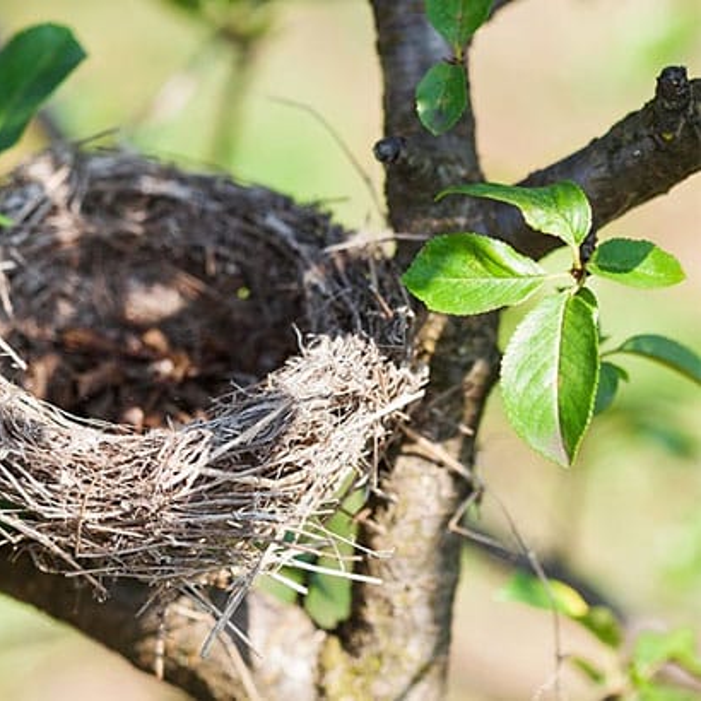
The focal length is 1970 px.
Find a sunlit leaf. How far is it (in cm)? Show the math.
Position in the image: (553, 375)
Endpoints: (544, 455), (563, 293)
Apparent span = √((563 − 544)² + (455 − 293)²) = 163 px
Physical span ≈ 3.1 cm
Depth = focal length × physical span ÷ apparent span = 1970 × 3.1 ÷ 163 = 37.5 cm
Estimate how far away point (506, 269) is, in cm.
38.3
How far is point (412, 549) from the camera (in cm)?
43.9
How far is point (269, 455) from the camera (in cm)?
42.3
